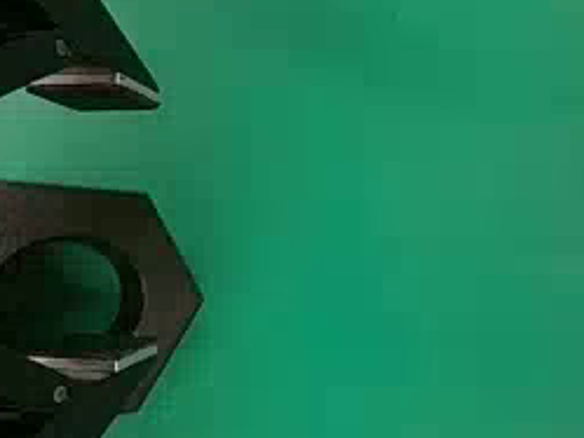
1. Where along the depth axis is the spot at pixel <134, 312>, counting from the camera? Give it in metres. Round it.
0.22 metres or so.
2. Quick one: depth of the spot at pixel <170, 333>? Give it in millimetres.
About 211 millimetres.
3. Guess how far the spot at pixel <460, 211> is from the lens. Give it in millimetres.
The depth is 362 millimetres.
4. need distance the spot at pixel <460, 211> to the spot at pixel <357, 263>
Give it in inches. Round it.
Roughly 4 inches.
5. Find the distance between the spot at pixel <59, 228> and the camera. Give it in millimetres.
Estimated at 197 millimetres.
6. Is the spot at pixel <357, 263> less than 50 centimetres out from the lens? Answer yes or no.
Yes
